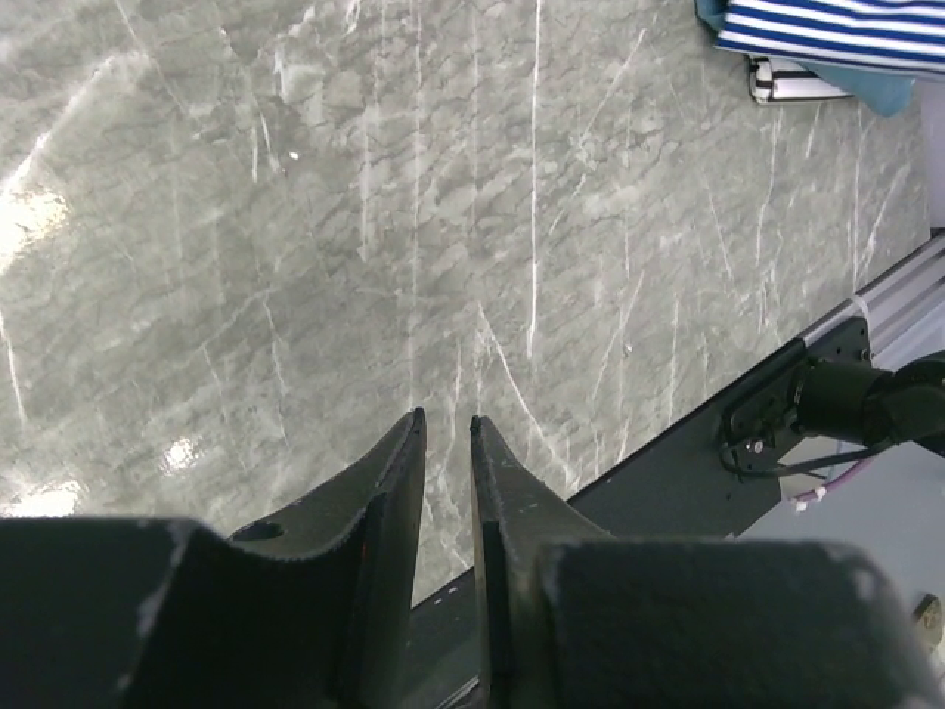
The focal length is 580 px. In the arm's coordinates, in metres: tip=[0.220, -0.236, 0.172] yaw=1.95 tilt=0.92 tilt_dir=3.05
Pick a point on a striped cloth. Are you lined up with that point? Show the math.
Striped cloth: pixel (880, 36)
Going straight down, the gripper lands at: (295, 367)
Error right in the picture ~ 0.327 m
Error up in the picture ~ 0.198 m
Picture right, in the arm's axes = (cos(yaw), sin(yaw)) = (cos(1.95), sin(1.95)) = (-0.370, 0.929)
Picture up, in the arm's axes = (-sin(yaw), cos(yaw)) = (-0.929, -0.370)
Move = error right * picture right + error up * picture up = 0.327 * (-0.370, 0.929) + 0.198 * (-0.929, -0.370) = (-0.305, 0.231) m
Goal = tip + move = (0.220, -0.236) + (-0.305, 0.231) = (-0.085, -0.005) m
Length of the move = sqrt((-0.305)**2 + 0.231**2) = 0.383 m
Lined up (within 0.02 m)? 0.383 >= 0.02, so no
